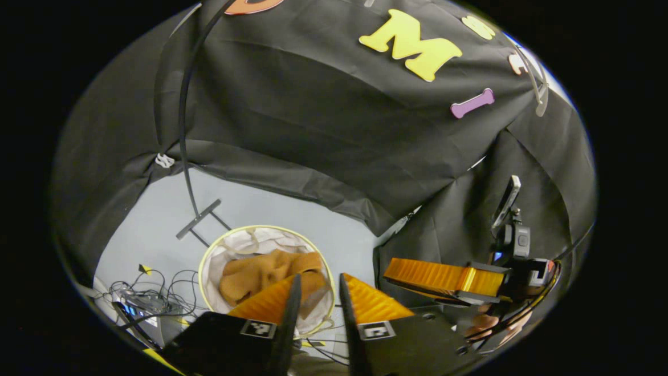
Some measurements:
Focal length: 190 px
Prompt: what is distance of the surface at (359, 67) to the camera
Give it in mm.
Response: I'd say 488 mm.

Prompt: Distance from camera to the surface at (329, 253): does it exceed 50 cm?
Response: yep

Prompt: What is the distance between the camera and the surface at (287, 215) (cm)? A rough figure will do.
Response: The depth is 113 cm.

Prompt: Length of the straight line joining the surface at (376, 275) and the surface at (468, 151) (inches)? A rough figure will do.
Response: approx 40 in

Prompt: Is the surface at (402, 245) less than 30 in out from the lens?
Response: nope

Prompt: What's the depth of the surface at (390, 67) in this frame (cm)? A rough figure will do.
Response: 48 cm.

